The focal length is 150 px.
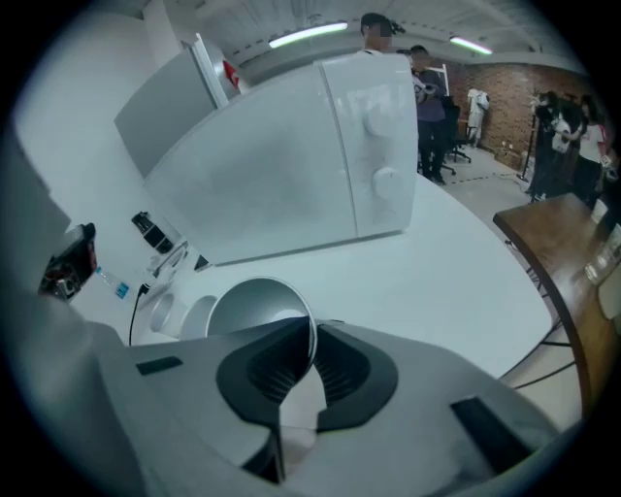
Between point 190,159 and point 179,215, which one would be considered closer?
point 190,159

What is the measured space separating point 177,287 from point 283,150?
0.48m

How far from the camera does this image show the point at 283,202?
0.21 meters

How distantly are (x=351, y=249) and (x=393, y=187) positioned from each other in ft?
0.40

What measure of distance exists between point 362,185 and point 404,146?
0.07 m

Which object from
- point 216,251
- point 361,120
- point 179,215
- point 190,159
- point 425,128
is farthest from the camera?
point 425,128

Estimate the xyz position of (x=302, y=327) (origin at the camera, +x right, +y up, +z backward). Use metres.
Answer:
(-0.006, -0.056, -0.094)

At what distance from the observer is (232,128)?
0.445 feet

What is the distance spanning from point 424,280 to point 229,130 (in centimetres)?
32.5

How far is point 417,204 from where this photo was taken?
28.0 centimetres

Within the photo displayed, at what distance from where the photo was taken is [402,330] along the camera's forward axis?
0.477ft

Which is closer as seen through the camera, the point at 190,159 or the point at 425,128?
the point at 190,159

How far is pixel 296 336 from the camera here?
86 mm

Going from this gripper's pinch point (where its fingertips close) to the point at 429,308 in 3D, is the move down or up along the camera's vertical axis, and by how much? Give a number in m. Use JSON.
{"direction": "down", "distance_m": 0.026}

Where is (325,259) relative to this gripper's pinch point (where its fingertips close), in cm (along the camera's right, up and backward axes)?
(3.2, 3.0, -14.7)

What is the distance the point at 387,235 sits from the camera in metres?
0.25

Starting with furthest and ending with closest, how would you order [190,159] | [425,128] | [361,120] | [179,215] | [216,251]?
1. [425,128]
2. [216,251]
3. [179,215]
4. [190,159]
5. [361,120]

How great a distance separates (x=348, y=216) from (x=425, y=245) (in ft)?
0.47

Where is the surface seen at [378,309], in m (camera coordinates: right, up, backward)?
(0.089, -0.082, -0.173)

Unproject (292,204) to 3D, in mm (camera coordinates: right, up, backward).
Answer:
(-28, 63, -211)

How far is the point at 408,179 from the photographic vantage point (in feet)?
0.56

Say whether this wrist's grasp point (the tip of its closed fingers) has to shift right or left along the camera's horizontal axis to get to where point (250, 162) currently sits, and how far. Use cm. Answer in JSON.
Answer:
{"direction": "left", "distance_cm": 7.2}

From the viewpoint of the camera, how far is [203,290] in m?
0.30

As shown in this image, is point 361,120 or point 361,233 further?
point 361,233

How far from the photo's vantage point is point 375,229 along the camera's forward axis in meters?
0.23

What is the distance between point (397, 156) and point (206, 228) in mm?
336

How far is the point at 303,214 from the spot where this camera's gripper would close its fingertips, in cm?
15.5
